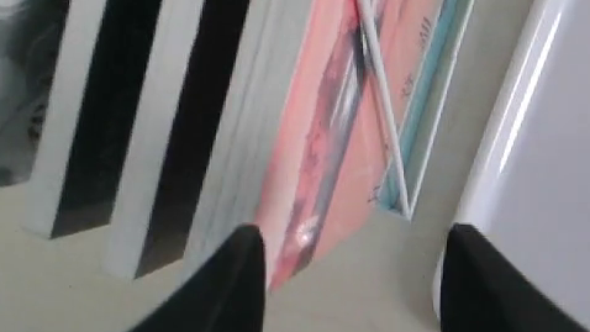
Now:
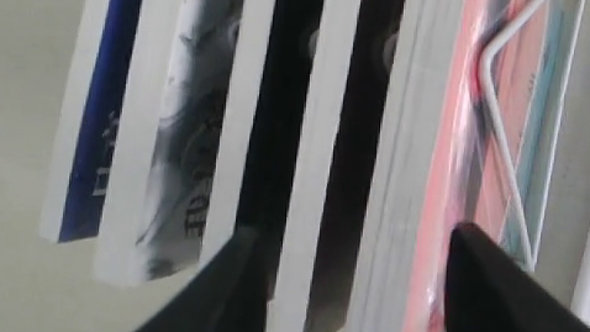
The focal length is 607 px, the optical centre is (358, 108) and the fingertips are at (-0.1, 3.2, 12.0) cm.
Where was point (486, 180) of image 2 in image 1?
[364, 117]
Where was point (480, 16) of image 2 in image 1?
out of view
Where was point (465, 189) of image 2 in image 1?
[336, 118]
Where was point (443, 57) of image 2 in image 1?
out of view
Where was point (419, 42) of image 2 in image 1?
out of view
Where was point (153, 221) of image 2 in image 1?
out of view
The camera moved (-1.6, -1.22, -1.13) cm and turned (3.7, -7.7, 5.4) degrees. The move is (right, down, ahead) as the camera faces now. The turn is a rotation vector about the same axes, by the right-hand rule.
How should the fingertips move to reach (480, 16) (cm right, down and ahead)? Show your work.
In image 1: out of view, so can't triangulate
Depth by eye ≈ 17.9 cm
Right of the camera = (x − centre x) × depth / focal length = (480 − 358) × 17.9 / 607 = 3.6 cm
Down from the camera = (y − centre y) × depth / focal length = (16 − 108) × 17.9 / 607 = -2.7 cm
From the fingertips = (right, down, depth) − fingertips = (3.6, -2.7, 17.9) − (-0.1, 3.2, 12.0) = (3.7, -5.9, 5.9) cm
Would closing now pinch that exact spot? no
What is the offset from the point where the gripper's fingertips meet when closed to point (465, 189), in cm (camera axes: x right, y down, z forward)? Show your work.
In image 1: (336, 118)
Lens distortion: small
With the camera's turn undone = (336, 118) rotated by (-3.7, 7.7, -5.4) degrees = (421, 156)
Shift in x = 421 − 465 = -44 px
Pixels from centre = 421 − 358 = 63 px
Depth = (focal length × move right − pixels from centre × move ahead) / shift = (607 × (-1.6) − 63 × (-1.13)) / (-44) = (-971.2 − (-71.19)) / (-44) = -900.01 / (-44) = 20.5 cm
Right of the camera = (x − centre x) × depth / focal length = (465 − 358) × 20.5 / 607 = 3.6 cm
Down from the camera = (y − centre y) × depth / focal length = (189 − 108) × 20.5 / 607 = 2.7 cm
From the fingertips = (right, down, depth) − fingertips = (3.6, 2.7, 20.5) − (-0.1, 3.2, 12.0) = (3.7, -0.5, 8.5) cm
Would closing now pinch that exact spot? no
